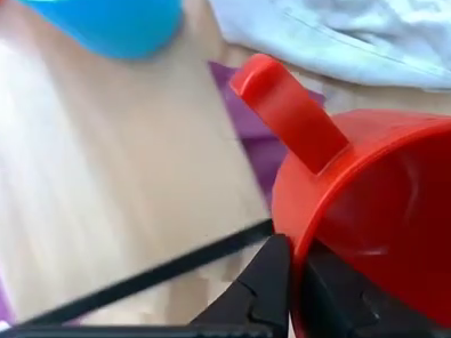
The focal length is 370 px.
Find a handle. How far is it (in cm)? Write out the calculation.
Pixel: (264, 83)
Opposite edges: (245, 64), (333, 157)
Apparent size = sqrt((333 - 245)**2 + (157 - 64)**2) = 128 px
Physical size ~ 3.2 cm
Depth = focal length * physical size / apparent size = 370 * 3.2 / 128 = 9.2 cm
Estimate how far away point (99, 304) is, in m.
0.194
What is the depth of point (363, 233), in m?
0.161
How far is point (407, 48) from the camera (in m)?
0.357
